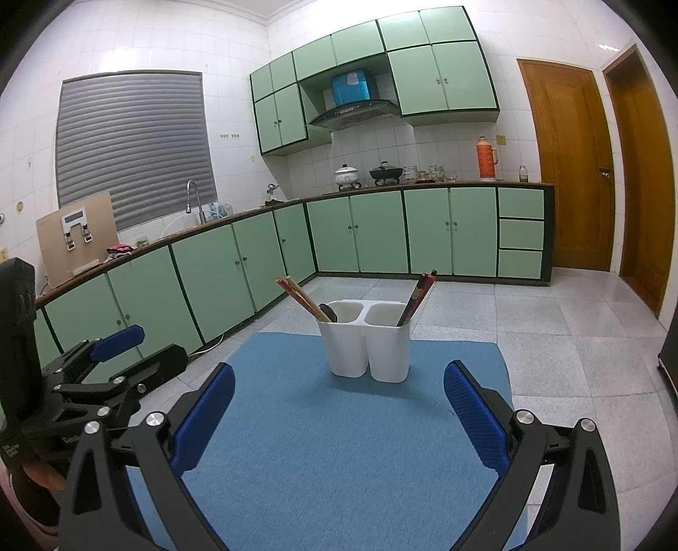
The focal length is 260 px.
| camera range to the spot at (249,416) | 38.9 cm |
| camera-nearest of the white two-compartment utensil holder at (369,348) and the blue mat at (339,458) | the blue mat |
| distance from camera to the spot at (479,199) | 160.2 cm |
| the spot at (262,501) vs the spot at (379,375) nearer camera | the spot at (262,501) |
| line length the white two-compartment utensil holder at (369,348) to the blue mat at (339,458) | 17.9 cm |
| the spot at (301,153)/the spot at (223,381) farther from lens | the spot at (301,153) |
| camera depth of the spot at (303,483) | 26.4 cm |
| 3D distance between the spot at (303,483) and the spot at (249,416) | 16.8 cm |
